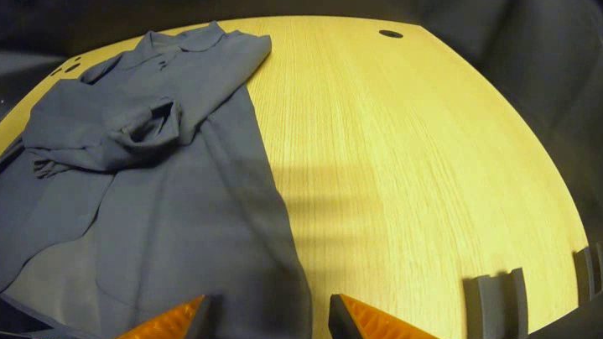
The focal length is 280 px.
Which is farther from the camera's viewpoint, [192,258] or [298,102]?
[298,102]

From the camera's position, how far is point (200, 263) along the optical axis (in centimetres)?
17.0

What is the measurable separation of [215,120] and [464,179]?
26.8 centimetres

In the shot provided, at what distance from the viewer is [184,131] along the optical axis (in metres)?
0.253

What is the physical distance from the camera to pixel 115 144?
0.620ft

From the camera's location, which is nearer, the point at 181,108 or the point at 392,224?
the point at 392,224

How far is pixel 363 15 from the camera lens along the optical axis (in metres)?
0.593

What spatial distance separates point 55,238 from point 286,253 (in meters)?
0.226

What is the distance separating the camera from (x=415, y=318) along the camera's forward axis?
14.9 cm

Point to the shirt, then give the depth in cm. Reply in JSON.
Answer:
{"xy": [179, 215], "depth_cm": 19.6}

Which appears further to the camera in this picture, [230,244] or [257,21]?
[257,21]

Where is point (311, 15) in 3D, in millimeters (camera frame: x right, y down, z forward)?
(43, -461, 599)

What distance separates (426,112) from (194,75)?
31.4 cm

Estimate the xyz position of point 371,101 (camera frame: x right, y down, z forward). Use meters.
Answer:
(0.089, -0.096, 0.318)

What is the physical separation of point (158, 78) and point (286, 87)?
0.692 ft

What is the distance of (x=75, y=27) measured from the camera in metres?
0.457

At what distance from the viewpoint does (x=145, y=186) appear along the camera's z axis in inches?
8.39

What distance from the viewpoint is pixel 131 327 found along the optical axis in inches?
5.07
